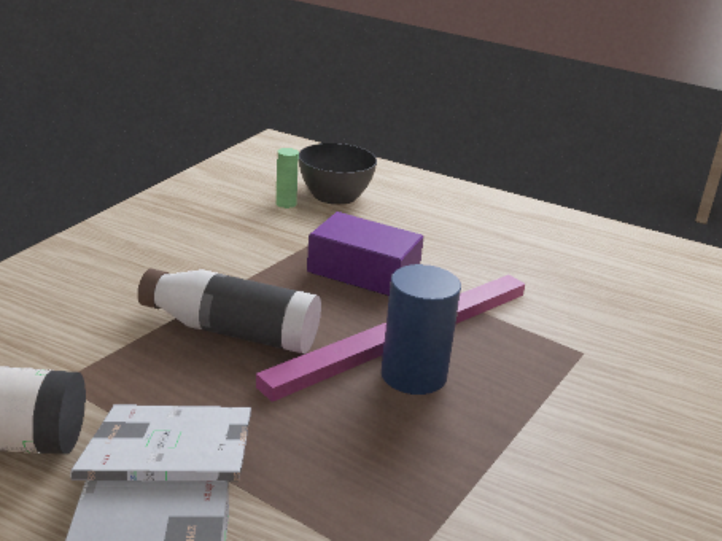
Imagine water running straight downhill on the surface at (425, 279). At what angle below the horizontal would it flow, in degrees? 0°
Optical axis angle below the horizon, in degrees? 29°
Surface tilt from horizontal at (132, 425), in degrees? 20°
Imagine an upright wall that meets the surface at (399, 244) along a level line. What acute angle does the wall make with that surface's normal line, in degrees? 1°
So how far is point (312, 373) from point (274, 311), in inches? 2 inches
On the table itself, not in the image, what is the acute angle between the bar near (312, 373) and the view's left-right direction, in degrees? 39°
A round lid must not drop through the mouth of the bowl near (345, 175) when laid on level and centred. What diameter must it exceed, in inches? 3 inches
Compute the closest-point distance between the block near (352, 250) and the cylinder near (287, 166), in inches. 4 inches
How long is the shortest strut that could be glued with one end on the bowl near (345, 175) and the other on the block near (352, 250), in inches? 3 inches
